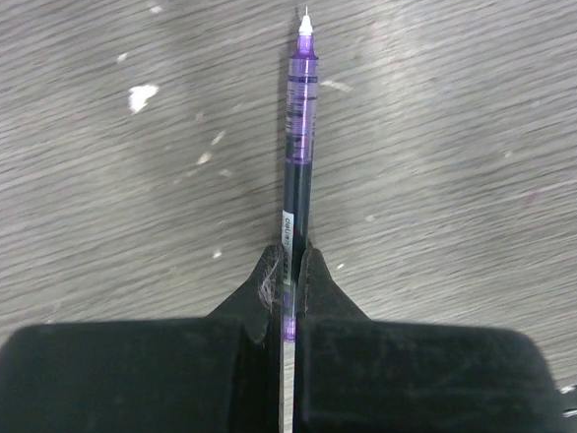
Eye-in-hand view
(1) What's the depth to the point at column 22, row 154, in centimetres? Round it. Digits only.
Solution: 13
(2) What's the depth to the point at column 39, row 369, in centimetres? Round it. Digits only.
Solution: 3
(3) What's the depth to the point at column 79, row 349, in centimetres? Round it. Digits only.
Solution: 3
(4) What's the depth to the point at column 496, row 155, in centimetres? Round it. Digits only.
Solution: 14
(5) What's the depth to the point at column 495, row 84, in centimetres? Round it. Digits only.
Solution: 13
